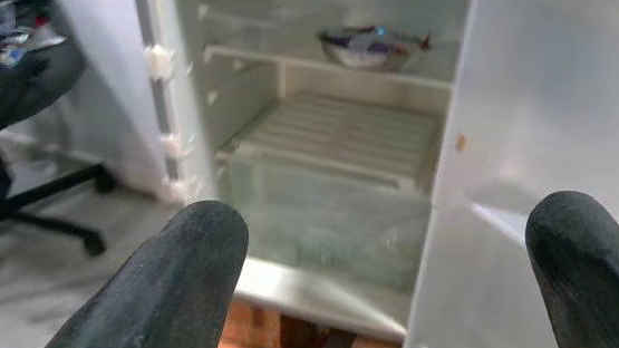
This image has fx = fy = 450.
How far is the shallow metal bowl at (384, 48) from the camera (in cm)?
58.0
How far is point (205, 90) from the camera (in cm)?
65.3
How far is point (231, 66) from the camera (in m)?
0.711
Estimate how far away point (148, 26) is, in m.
0.537
